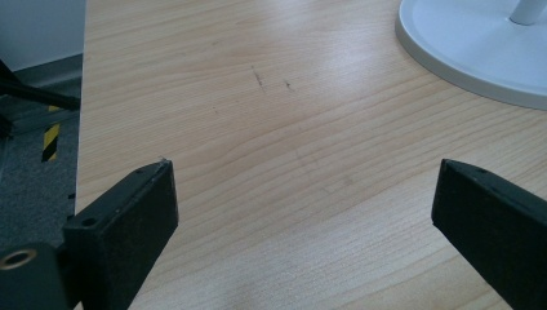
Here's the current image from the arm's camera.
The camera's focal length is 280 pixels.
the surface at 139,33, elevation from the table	0 inches
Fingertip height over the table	2 inches
